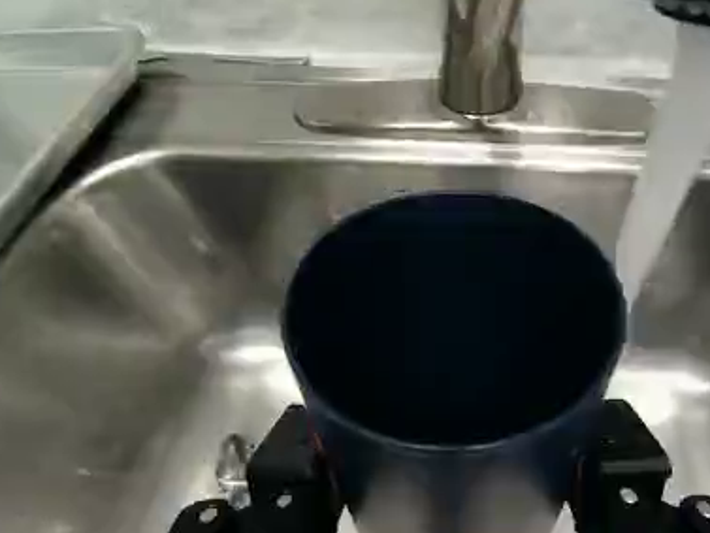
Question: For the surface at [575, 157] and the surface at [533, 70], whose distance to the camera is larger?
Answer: The surface at [533, 70] is more distant.

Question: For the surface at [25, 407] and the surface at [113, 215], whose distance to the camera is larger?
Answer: The surface at [113, 215] is more distant.

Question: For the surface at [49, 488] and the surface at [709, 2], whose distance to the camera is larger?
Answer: The surface at [49, 488] is more distant.

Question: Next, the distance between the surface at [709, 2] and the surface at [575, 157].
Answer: My estimate is 239 millimetres.

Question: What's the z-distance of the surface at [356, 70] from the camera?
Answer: Around 370 millimetres.

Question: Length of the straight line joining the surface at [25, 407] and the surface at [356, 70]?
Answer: Roughly 313 millimetres in a straight line.

